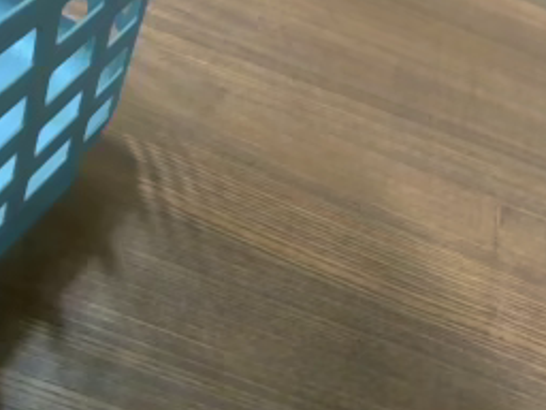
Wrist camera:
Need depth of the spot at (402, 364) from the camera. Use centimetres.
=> about 28.6 cm
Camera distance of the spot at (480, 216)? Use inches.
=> about 14.3 in
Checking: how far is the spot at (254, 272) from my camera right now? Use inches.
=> about 11.7 in
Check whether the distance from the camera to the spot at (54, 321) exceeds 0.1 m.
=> yes
